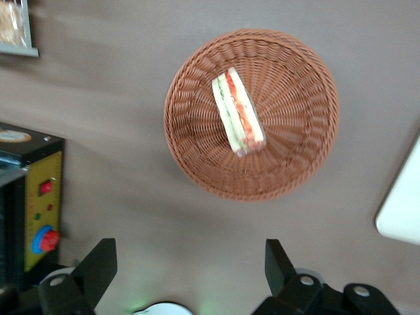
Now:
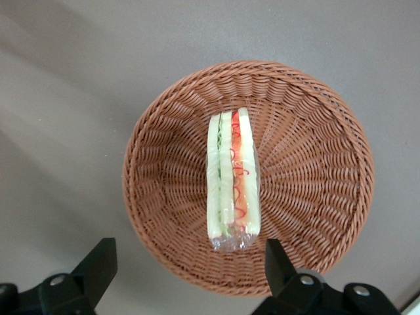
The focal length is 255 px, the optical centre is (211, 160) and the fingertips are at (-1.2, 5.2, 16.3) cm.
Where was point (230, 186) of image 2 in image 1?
[237, 118]
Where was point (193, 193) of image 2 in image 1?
[217, 140]
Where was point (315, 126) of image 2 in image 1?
[286, 63]
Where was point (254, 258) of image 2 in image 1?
[274, 172]
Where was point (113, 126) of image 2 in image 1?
[148, 112]
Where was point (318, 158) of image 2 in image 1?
[295, 85]
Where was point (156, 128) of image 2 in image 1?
[178, 101]
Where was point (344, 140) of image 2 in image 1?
[306, 65]
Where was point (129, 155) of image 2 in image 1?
[167, 124]
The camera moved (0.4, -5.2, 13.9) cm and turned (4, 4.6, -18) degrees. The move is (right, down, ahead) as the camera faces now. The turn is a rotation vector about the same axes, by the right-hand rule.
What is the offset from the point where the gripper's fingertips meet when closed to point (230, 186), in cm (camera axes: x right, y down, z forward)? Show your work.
Same point in image 1: (237, 118)
Lens distortion: small
Corrected for the turn = (237, 118) rotated by (-4, -4.6, 18) degrees = (225, 143)
Shift in y = 143 - 186 = -43 px
Pixels from centre = 143 - 160 = -17 px
Depth = (focal length * move down - pixels from centre * move ahead) / shift = (255 * (-5.2) - (-17) * 13.9) / (-43) = (-1326 - (-236.3)) / (-43) = -1089.7 / (-43) = 25.3 cm
Right of the camera = (x - centre x) * depth / focal length = (230 - 211) * 25.3 / 255 = 1.9 cm
Down from the camera = (y - centre y) * depth / focal length = (186 - 160) * 25.3 / 255 = 2.6 cm
From the fingertips = (right, down, depth) - fingertips = (1.9, 2.6, 25.3) - (-1.2, 5.2, 16.3) = (3.1, -2.6, 9.0) cm
Between the fingers? no
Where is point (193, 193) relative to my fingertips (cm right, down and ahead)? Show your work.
Same point in image 1: (217, 140)
Lens distortion: small
Corrected for the turn = (217, 140) rotated by (-4, -4.6, 18) degrees = (200, 157)
Shift in y = 157 - 193 = -36 px
Pixels from centre = 157 - 160 = -3 px
Depth = (focal length * move down - pixels from centre * move ahead) / shift = (255 * (-5.2) - (-3) * 13.9) / (-36) = (-1326 - (-41.7)) / (-36) = -1284.3 / (-36) = 35.7 cm
Right of the camera = (x - centre x) * depth / focal length = (193 - 211) * 35.7 / 255 = -2.5 cm
Down from the camera = (y - centre y) * depth / focal length = (193 - 160) * 35.7 / 255 = 4.6 cm
From the fingertips = (right, down, depth) - fingertips = (-2.5, 4.6, 35.7) - (-1.2, 5.2, 16.3) = (-1.3, -0.6, 19.4) cm
Between the fingers? no
